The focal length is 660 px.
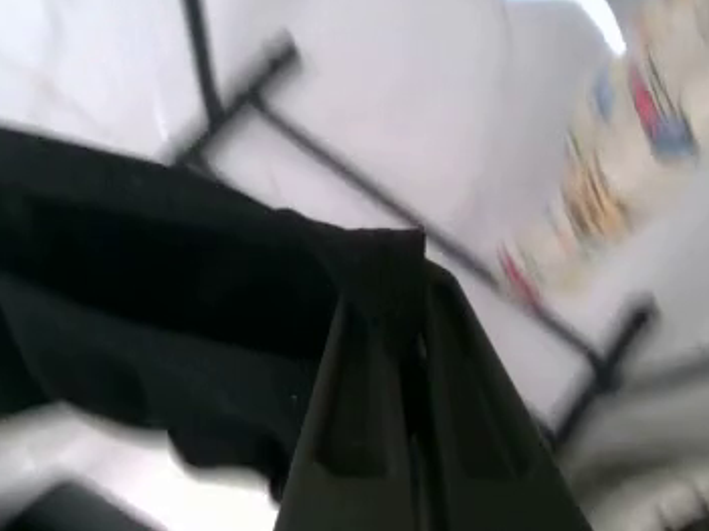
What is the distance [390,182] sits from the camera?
1059 millimetres

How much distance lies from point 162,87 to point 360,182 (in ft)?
1.17

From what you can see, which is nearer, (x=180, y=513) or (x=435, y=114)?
(x=180, y=513)

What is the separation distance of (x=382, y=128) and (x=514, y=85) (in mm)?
244

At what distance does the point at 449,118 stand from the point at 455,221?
18.2 cm

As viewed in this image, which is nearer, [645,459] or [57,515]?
[57,515]

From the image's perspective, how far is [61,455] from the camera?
652 millimetres

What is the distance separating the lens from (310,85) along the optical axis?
1.09 m

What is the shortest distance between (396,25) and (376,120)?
0.19 metres

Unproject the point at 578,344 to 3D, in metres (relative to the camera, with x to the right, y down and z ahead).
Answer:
(0.345, 0.121, 1.005)

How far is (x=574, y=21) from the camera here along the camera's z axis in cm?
117.6

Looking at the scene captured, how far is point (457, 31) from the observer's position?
1151mm

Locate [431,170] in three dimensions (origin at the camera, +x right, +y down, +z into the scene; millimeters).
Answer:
(126, -155, 1074)

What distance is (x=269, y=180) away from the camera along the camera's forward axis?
1.04m

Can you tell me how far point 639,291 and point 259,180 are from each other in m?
0.63

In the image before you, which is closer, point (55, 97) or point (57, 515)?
point (57, 515)

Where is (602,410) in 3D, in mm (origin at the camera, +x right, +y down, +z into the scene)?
(373, 218, 975)

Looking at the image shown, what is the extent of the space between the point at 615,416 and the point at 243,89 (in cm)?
77.1

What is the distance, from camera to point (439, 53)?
3.727ft

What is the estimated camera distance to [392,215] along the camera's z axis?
1.04 meters

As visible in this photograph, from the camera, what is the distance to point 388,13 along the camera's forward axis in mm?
1148
